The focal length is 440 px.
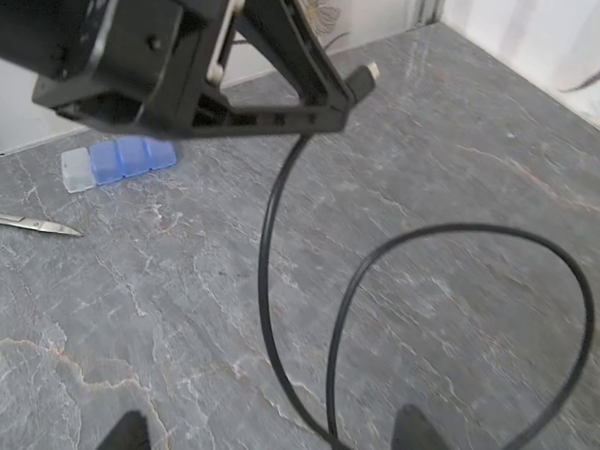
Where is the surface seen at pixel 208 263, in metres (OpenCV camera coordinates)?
(-0.084, 0.032, 0.404)

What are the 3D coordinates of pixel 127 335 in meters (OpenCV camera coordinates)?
(-0.141, 0.083, 0.360)

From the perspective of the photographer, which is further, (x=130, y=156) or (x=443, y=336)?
(x=130, y=156)

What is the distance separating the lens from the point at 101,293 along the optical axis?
382 mm

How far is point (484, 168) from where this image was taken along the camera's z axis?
489mm

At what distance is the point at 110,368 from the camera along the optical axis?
0.34 metres

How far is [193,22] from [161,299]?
1.030 ft

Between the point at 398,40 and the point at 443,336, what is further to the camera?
the point at 398,40

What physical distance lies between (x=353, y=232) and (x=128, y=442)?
14.02 inches

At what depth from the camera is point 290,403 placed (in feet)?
1.09

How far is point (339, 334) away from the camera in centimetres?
36.7

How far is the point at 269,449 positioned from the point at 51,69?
0.28 m

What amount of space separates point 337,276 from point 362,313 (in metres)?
0.04

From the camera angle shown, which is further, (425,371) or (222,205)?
(222,205)

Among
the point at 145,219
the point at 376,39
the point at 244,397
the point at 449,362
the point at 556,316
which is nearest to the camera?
the point at 244,397

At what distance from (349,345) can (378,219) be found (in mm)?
127

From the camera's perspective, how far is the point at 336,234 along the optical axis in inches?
16.90

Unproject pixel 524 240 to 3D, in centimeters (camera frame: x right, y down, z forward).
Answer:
(20.4, 1.1, 43.1)

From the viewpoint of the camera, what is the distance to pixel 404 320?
37.8 cm

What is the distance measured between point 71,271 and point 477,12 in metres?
0.62

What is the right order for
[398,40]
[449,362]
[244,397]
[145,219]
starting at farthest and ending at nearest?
[398,40], [145,219], [449,362], [244,397]

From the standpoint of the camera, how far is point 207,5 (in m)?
0.10

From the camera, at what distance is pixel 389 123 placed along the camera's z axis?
533mm
